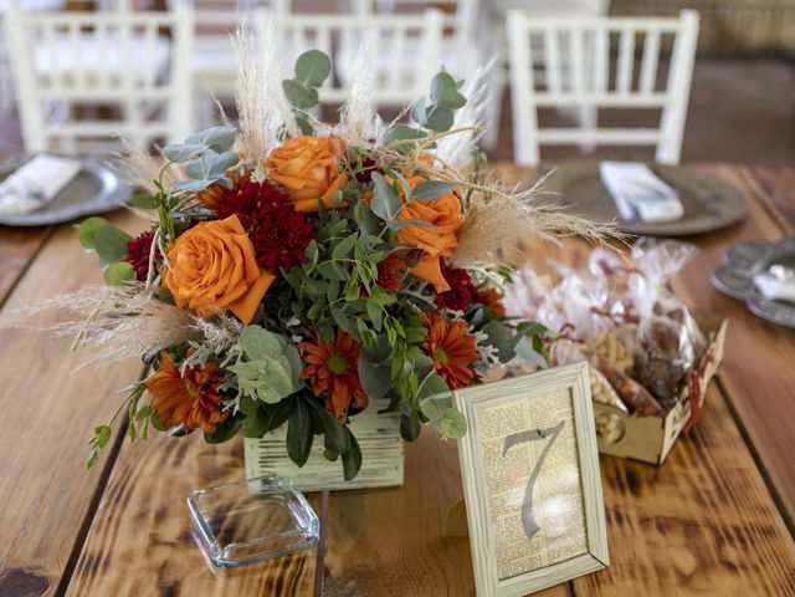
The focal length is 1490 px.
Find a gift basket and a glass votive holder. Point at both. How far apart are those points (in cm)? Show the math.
Gift basket: pixel (627, 341), depth: about 160.1 cm
Glass votive holder: pixel (252, 521), depth: about 142.1 cm
Difference across the image: about 42.1 cm
Depth difference = 160.1 - 142.1 = 18.0 cm
Total distance = sqrt(difference across the image^2 + depth difference^2) = sqrt(42.1^2 + 18.0^2) = 45.8 cm
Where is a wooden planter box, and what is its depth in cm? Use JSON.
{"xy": [328, 472], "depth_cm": 145.8}
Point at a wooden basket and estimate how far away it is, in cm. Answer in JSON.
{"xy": [658, 428], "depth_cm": 148.2}
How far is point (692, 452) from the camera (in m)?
1.538
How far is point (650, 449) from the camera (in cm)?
149.8
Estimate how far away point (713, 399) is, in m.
1.629
